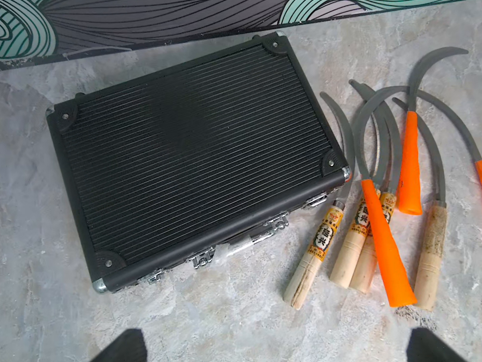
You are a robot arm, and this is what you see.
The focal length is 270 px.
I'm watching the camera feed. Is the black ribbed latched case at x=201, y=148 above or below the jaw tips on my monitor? In the image, the black ribbed latched case at x=201, y=148 is above the jaw tips.
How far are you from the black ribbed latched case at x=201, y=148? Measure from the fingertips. 24.2 centimetres in a straight line.
